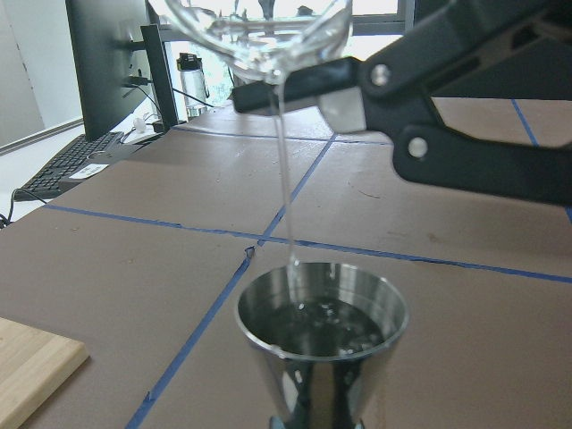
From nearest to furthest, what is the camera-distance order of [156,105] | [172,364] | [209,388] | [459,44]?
[459,44] < [209,388] < [172,364] < [156,105]

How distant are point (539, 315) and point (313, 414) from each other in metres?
0.337

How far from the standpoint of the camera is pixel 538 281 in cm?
45.7

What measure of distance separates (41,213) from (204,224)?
0.920 feet

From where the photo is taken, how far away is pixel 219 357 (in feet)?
1.275

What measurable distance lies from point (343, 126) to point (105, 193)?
661 millimetres

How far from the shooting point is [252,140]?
3.036 ft

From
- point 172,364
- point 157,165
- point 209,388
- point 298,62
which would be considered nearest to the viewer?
point 298,62

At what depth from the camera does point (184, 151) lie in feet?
2.901

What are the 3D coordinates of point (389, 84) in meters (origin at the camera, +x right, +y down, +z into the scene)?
(0.033, -0.043, 0.134)

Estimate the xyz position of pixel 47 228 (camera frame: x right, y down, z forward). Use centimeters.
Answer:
(-35.8, 1.7, 62.2)

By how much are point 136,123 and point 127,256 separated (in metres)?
0.870

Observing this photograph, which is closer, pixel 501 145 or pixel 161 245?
pixel 501 145

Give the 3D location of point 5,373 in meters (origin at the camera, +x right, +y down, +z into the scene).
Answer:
(-0.246, 0.137, 0.361)

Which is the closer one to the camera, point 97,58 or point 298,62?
point 298,62

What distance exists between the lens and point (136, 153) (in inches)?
35.26

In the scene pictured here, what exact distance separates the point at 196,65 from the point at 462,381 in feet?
3.802

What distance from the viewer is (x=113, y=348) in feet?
1.330

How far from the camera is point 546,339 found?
1.266 ft

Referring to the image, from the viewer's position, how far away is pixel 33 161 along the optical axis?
1168mm

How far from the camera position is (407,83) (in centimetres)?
13.1

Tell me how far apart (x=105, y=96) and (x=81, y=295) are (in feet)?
1.852

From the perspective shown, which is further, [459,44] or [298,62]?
[298,62]
